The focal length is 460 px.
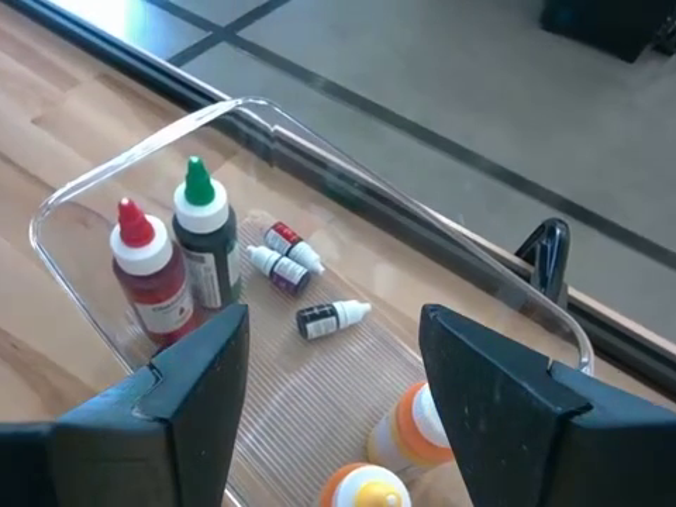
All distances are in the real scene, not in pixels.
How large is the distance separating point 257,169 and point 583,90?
6.636 feet

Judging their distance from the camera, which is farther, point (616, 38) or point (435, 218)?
point (616, 38)

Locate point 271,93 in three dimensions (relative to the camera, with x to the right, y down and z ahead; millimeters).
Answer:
(-257, -608, 1727)

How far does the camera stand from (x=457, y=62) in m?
1.99

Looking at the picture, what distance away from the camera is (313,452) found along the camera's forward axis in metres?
0.26

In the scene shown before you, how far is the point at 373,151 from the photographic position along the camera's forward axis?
5.279ft

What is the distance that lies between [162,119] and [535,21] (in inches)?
93.73

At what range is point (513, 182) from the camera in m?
1.61

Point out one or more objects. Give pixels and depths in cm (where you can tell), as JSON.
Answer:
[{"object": "upright green bottle", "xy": [200, 231], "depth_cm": 23.5}, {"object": "upright red bottle", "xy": [147, 268], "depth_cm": 21.5}, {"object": "clear box", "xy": [65, 211]}]

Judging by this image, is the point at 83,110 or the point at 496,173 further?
the point at 496,173

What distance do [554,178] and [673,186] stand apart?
43.7cm

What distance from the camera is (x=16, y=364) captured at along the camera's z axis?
26.3cm

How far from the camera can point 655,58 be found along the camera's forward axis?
2.19 meters

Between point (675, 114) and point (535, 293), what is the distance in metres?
2.12

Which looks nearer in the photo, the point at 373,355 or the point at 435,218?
the point at 373,355

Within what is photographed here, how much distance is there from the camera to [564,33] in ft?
7.25

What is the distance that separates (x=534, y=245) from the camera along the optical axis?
1.148 ft

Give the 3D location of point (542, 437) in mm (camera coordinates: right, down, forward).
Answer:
(29, 26, 66)
